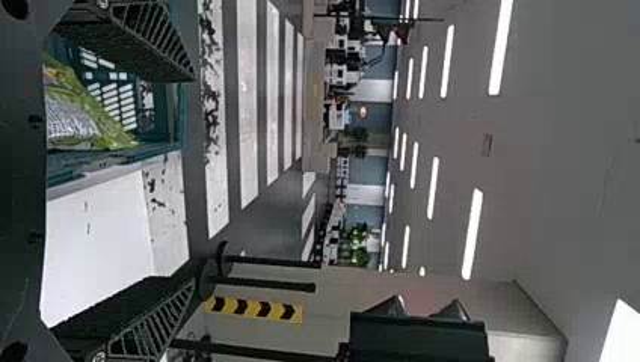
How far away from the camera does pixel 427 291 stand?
2846mm

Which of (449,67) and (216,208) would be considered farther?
(449,67)

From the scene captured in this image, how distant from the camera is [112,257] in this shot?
0.560m

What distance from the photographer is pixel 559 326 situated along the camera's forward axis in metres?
2.350

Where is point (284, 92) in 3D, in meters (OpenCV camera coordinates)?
(-0.521, -1.271, 4.788)

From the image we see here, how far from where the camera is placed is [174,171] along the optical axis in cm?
207.3

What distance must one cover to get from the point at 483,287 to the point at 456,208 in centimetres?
214.0

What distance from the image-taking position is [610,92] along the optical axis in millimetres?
2032

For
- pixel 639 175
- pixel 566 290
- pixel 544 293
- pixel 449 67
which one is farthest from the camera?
pixel 449 67

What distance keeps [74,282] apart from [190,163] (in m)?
1.889

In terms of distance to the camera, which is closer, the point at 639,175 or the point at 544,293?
the point at 639,175

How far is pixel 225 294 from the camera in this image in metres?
2.670

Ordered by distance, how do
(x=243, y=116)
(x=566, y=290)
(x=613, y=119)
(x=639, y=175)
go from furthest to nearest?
(x=243, y=116) → (x=566, y=290) → (x=613, y=119) → (x=639, y=175)

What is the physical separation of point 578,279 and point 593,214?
46.0 centimetres

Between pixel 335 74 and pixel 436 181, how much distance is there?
414.4 cm

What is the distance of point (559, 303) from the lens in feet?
7.767

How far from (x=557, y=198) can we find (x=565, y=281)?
61.0cm

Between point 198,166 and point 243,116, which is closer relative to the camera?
point 198,166

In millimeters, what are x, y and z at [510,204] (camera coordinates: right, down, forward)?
(1888, 247, 3221)

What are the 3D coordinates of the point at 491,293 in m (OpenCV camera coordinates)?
(1.484, 0.991, 2.820)

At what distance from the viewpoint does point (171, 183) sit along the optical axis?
2056mm

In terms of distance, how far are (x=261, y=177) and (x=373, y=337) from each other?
2.593m

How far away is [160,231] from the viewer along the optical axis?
1966 millimetres
